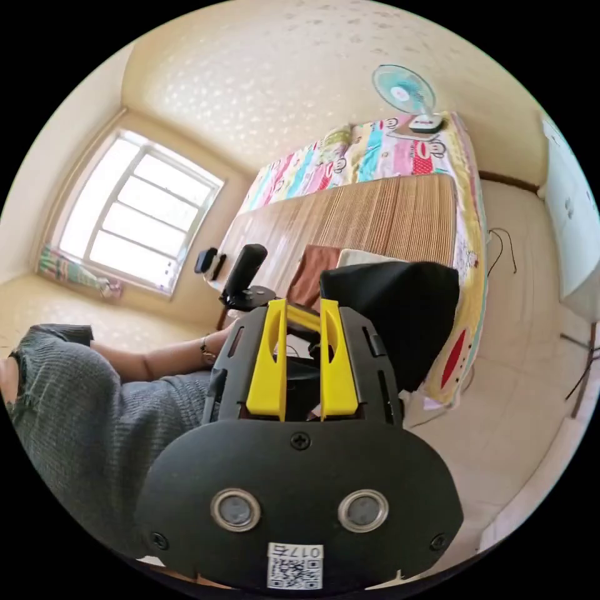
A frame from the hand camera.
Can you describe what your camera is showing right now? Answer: I see a bedroom with a patterned bed and a bamboo-style mat, a fan, a bright window, and a person in a dark grey top beside my gripper with yellow fingers.
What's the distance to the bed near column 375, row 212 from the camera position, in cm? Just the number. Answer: 68.1
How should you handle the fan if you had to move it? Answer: I should hold it by its base or stand and keep my fingers away from the blades.
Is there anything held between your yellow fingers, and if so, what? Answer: Nothing that I can see.
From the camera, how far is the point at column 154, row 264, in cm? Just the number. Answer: 171.4
